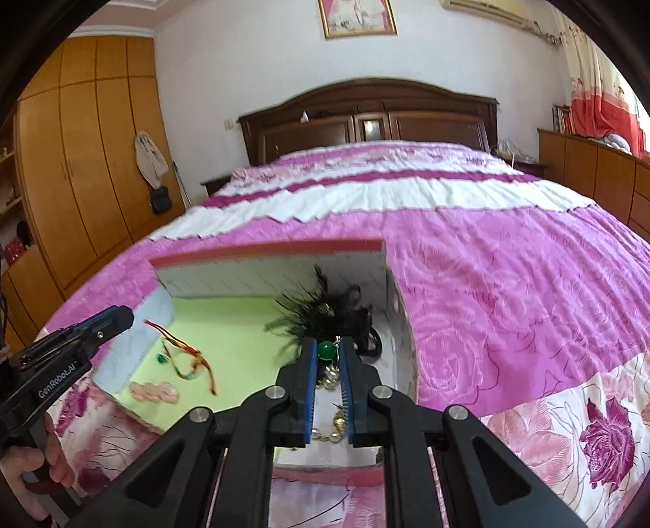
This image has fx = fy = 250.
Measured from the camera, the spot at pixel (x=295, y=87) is 1482 mm away.
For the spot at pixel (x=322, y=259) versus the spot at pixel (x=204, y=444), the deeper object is the spot at pixel (x=322, y=259).
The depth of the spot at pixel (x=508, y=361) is 151 mm.
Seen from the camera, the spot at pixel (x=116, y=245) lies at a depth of 1455 mm.
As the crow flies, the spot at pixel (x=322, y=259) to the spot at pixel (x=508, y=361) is 177 mm.
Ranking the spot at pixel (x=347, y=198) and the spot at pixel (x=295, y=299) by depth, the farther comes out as the spot at pixel (x=347, y=198).
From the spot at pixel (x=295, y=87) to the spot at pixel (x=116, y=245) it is 1880 mm.
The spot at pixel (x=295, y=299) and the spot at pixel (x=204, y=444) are 193 mm apart.
